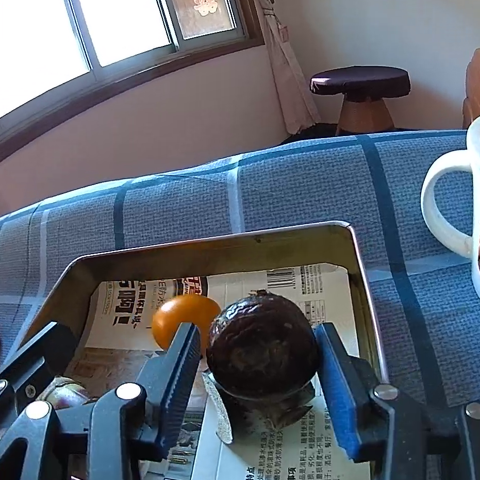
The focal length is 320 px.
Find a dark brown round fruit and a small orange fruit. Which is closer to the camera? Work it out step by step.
Dark brown round fruit: pixel (263, 353), depth: about 10.0 cm
Small orange fruit: pixel (194, 309), depth: about 17.4 cm
Compare the depths: 10.0 < 17.4
Answer: dark brown round fruit
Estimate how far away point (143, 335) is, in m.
0.201
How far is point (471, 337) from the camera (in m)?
0.143
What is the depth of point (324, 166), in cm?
21.8
